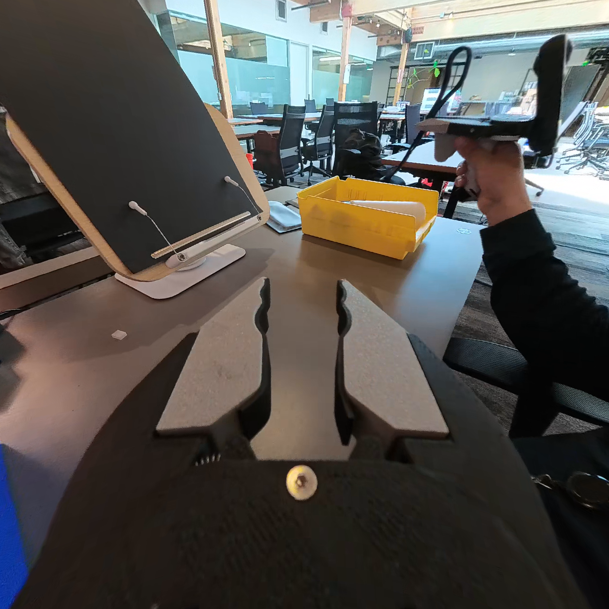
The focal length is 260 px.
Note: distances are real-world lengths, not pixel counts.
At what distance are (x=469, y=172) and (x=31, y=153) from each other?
0.593 metres

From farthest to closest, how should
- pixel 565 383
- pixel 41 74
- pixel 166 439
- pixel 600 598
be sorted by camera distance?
pixel 565 383
pixel 41 74
pixel 600 598
pixel 166 439

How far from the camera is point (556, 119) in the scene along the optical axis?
331 mm

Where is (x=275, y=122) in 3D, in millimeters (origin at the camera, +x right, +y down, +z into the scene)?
(-417, -2583, 3635)

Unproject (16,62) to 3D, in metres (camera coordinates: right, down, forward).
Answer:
(-0.326, -0.273, 0.289)

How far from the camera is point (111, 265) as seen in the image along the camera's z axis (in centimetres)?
32.7

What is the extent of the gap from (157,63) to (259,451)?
23.60 inches

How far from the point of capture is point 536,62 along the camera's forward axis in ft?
1.045

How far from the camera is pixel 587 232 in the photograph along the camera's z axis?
258.3 centimetres

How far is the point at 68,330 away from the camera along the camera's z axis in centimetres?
38.5

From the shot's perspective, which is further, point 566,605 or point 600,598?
point 600,598

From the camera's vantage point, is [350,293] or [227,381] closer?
[227,381]

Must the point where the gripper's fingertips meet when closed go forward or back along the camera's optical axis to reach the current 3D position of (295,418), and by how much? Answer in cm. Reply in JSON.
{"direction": "forward", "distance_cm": 12.9}

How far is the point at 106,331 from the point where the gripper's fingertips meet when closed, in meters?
0.382

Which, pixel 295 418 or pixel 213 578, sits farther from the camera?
pixel 295 418

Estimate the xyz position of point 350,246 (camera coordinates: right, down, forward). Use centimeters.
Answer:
(11.0, -14.0, 61.6)

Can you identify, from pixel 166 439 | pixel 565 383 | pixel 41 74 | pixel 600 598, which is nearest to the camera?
pixel 166 439

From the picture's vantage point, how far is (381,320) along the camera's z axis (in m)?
0.100

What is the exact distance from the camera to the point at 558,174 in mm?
4447

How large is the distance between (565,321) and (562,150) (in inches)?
265.85

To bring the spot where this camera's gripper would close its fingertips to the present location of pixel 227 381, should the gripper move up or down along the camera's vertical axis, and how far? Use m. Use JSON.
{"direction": "down", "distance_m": 0.037}

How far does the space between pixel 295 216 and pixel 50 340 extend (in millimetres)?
592

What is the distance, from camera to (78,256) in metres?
0.569

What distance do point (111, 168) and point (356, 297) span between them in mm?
400

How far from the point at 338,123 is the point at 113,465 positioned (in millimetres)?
2660

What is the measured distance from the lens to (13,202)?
1.276 m

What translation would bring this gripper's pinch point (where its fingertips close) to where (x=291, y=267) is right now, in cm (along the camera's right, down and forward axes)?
(-2.7, -6.4, 38.6)
